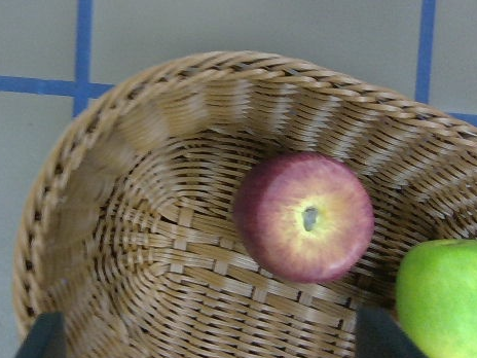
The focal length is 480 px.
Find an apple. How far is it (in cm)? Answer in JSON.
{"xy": [303, 207], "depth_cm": 25.2}
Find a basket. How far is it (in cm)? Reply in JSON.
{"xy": [130, 246], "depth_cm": 30.5}
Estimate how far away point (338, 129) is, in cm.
28.8
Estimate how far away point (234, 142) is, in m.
0.31
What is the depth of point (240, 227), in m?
0.27
